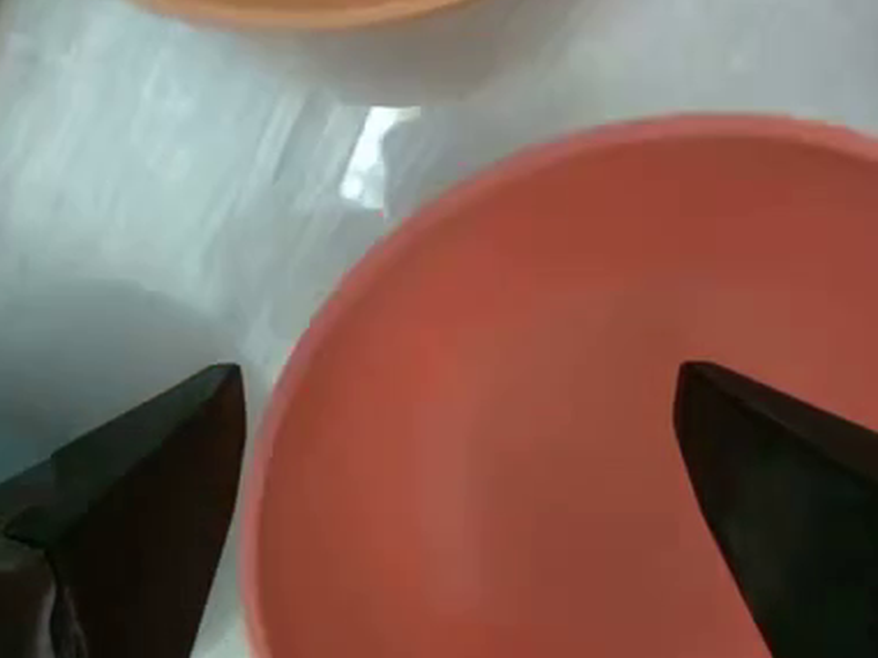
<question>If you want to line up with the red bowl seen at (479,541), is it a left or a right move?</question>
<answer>Right.</answer>
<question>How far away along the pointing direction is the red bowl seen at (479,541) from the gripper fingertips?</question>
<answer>Roughly 0.049 metres.</answer>
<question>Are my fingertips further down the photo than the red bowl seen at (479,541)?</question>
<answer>No.</answer>
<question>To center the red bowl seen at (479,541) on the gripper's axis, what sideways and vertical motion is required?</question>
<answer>0.011 metres right / 0.067 metres down.</answer>
